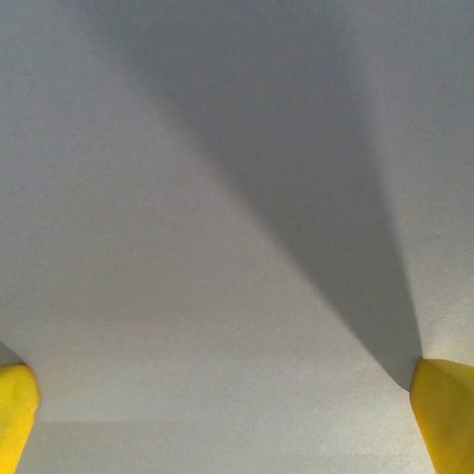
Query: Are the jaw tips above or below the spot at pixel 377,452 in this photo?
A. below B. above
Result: B
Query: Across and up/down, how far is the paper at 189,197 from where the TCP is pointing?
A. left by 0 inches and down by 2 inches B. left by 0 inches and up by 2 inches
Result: B
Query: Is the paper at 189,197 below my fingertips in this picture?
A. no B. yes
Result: A
